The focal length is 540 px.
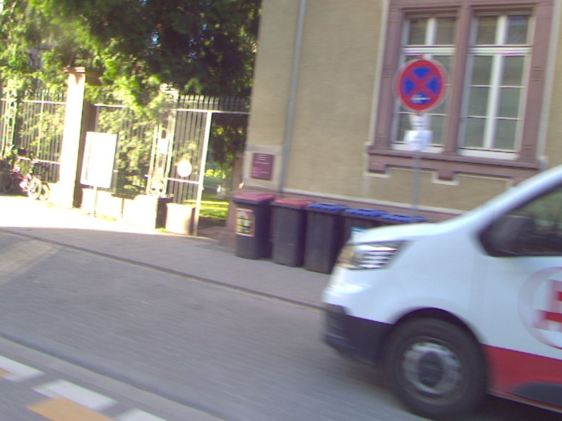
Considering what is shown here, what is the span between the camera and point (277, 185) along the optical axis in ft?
32.2

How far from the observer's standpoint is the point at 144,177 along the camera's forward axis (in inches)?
473

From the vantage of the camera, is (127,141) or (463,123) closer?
(463,123)

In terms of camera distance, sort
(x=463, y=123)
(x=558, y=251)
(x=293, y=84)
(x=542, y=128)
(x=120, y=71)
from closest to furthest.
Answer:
(x=558, y=251) → (x=542, y=128) → (x=463, y=123) → (x=293, y=84) → (x=120, y=71)

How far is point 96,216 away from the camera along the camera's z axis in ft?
40.4

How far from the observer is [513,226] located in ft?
11.4

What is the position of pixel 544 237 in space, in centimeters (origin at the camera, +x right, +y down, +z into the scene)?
(170, 17, 346)

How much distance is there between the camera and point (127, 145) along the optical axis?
13.1 m

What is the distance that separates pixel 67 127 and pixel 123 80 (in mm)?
1980

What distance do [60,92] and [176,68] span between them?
3912mm

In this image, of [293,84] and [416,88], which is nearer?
[416,88]

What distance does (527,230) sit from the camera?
3495mm

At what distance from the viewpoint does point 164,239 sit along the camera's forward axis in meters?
10.6

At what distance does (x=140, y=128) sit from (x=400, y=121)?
649cm

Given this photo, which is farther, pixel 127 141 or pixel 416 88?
pixel 127 141

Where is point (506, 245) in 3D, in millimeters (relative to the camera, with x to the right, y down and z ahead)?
(1431, 214, 3398)

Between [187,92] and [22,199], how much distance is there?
5462 millimetres

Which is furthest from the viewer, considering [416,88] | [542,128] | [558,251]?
[542,128]

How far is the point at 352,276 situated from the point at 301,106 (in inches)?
237

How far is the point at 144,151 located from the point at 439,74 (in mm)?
8168

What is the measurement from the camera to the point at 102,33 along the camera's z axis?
1097 centimetres

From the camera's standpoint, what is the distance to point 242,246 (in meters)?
9.17

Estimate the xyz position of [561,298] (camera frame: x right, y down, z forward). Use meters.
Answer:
(1.78, 0.53, 3.40)
